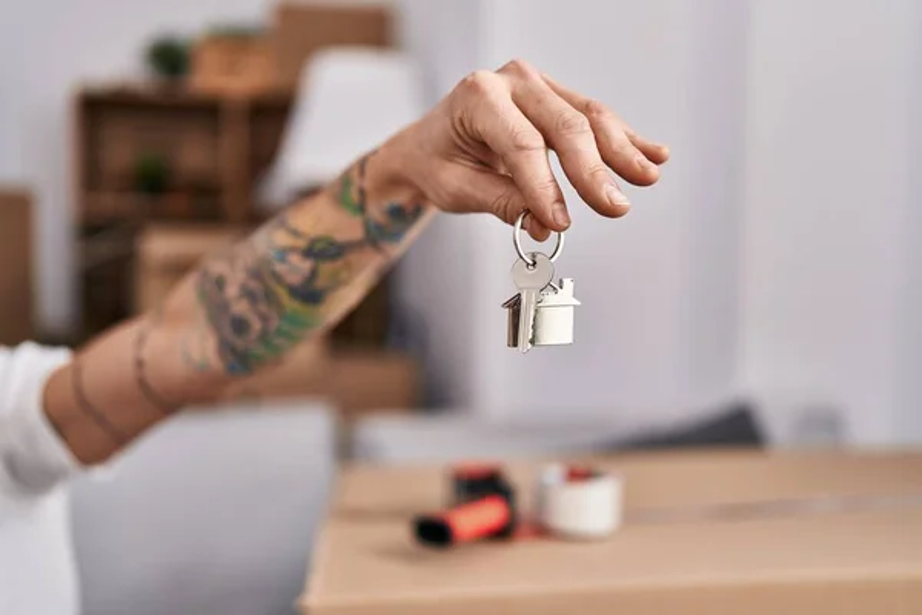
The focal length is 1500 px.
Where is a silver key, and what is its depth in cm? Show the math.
Location: (530, 292)
Edge pixels: (523, 351), (535, 252)
Apparent size = √((535 − 523)² + (351 − 252)²) = 100 px
Real size ≈ 6.1 cm
Depth = focal length × real size ÷ apparent size = 1500 × 6.1 ÷ 100 = 91.5 cm
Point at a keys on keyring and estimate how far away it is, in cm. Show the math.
Location: (538, 300)
Edge pixels: (526, 212), (543, 345)
Apparent size = √((543 − 526)² + (345 − 212)²) = 134 px
Real size ≈ 8.2 cm
Depth = focal length × real size ÷ apparent size = 1500 × 8.2 ÷ 134 = 91.8 cm
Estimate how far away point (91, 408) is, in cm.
130.1
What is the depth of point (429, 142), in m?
1.122
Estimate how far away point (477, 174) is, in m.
1.090
